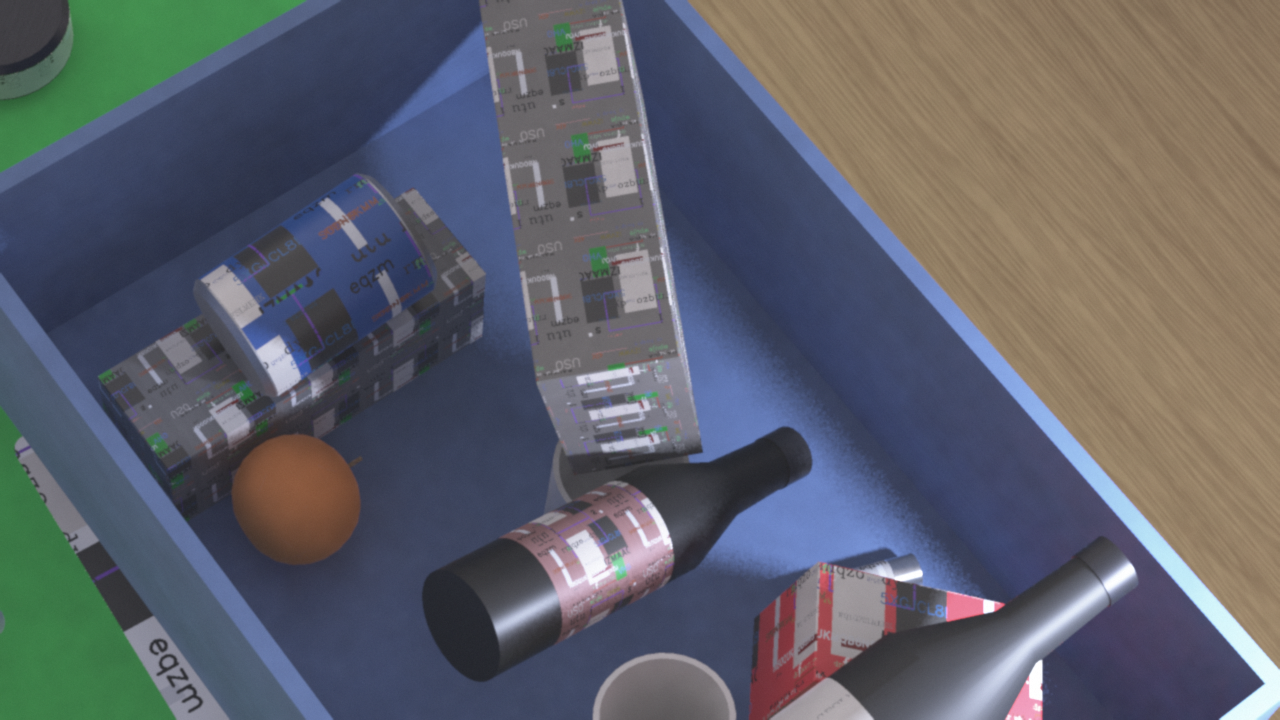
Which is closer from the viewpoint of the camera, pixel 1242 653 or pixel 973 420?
pixel 1242 653

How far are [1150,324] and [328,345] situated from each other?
1213 millimetres

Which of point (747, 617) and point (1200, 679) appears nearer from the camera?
point (1200, 679)

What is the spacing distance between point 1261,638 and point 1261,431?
0.196m

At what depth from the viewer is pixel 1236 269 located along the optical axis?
2.531 metres

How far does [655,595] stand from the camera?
60.63 inches

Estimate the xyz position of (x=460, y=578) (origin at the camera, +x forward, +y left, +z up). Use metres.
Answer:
(1.354, 0.087, -0.106)

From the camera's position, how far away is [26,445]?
5.074 feet

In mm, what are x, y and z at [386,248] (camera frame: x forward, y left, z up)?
(1449, 131, 58)

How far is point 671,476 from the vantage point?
1.430 metres

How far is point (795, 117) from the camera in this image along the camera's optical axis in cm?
255.8

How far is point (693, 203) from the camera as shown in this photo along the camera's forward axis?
163.0 centimetres

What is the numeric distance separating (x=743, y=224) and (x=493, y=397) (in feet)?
0.566

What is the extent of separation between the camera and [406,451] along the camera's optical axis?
5.133 ft

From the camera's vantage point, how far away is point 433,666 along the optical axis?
1509mm

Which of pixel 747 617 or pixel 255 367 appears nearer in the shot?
pixel 255 367

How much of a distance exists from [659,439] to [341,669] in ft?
0.715
